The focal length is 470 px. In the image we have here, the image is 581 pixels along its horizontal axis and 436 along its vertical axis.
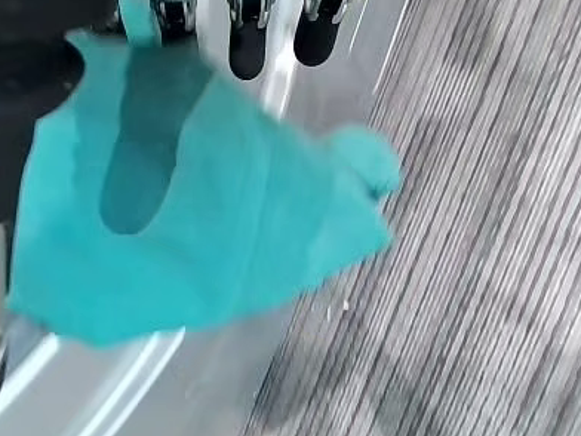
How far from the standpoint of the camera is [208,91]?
14.5cm

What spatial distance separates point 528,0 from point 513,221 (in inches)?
6.76

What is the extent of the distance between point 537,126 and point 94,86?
0.35 meters

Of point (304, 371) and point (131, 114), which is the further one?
point (304, 371)

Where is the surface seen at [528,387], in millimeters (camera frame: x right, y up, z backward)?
(164, -118, -375)

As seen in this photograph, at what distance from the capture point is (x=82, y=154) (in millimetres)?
136

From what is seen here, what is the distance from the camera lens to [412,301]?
408 millimetres

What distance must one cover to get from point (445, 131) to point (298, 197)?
25.8 centimetres

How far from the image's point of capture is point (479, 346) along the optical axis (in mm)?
388

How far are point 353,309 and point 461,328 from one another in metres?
0.08

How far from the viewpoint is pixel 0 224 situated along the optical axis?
65mm

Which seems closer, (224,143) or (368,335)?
(224,143)

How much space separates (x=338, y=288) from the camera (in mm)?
430

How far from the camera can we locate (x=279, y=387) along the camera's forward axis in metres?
0.45

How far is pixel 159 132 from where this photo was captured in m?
0.14

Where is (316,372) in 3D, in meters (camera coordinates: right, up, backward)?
(0.021, -0.136, -0.434)

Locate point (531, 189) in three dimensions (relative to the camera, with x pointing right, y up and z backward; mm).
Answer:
(174, 23, -382)

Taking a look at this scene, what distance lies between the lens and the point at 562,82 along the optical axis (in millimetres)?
379

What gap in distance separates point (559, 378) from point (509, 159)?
0.517ft

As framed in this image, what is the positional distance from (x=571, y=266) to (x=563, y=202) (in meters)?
0.04

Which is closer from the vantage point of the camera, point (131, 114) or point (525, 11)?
point (131, 114)
